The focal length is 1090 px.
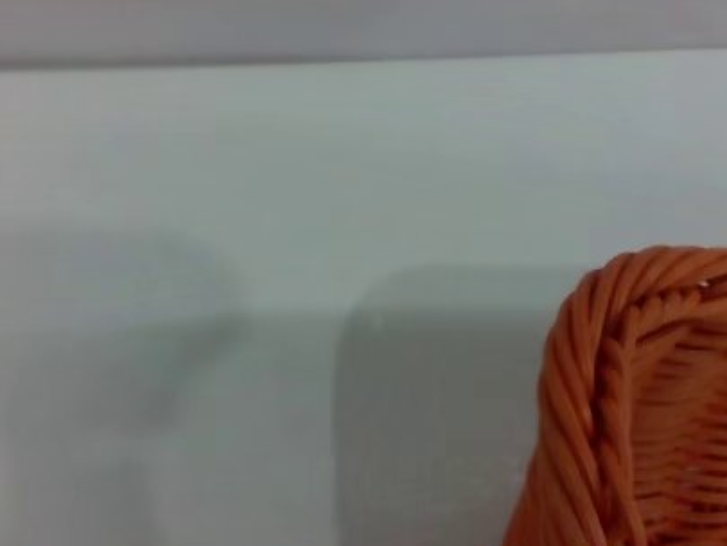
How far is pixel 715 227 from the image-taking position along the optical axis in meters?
0.360

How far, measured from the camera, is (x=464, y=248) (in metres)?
0.332

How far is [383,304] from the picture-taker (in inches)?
12.54

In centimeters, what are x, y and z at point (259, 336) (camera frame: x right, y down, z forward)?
(-2.9, 1.8, 30.6)

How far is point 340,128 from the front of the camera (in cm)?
33.6

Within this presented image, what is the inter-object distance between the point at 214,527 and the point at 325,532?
30 mm

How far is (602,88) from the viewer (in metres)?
0.370

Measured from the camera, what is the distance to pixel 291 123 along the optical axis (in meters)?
0.332

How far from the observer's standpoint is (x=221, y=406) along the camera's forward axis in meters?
0.295

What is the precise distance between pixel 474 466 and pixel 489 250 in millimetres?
67

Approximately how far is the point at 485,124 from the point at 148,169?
0.108 metres

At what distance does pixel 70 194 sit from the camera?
0.308 metres

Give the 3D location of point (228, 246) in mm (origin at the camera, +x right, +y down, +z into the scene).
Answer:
(-39, -8, 312)

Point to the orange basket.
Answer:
(708,510)

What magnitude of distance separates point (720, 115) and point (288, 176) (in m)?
0.156
